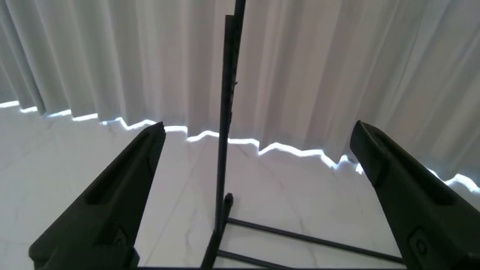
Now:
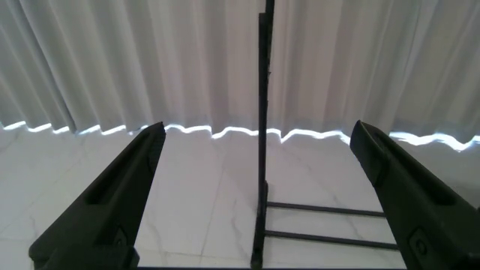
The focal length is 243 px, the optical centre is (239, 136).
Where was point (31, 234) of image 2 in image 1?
out of view
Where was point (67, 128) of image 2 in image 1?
[36, 109]
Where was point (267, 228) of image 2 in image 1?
[221, 247]
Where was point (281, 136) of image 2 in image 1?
[259, 149]
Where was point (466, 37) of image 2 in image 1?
[459, 71]
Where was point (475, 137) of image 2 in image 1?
[456, 176]
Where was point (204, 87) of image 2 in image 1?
[184, 85]
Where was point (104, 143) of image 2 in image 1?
[73, 130]
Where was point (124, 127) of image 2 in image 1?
[97, 115]
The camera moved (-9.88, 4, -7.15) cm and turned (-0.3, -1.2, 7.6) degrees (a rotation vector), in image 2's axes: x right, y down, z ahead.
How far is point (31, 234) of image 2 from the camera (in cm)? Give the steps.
Match in image 1: out of view, so can't triangulate
Estimated depth: about 90.8 cm
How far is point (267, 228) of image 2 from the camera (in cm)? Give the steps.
Match in image 1: (221, 247)
Lens distortion: small
Without the rotation = (221, 247) rotated by (0.3, 1.2, -7.6) degrees = (241, 246)
Parallax in x = 241 - 267 = -26 px
Pixels from centre = 241 - 239 = 2 px
Depth = (focal length * move right - pixels from centre * move ahead) / parallax = (243 * (-9.88) - 2 * (-7.15)) / (-26) = (-2400.84 - (-14.3)) / (-26) = -2386.54 / (-26) = 91.8 cm
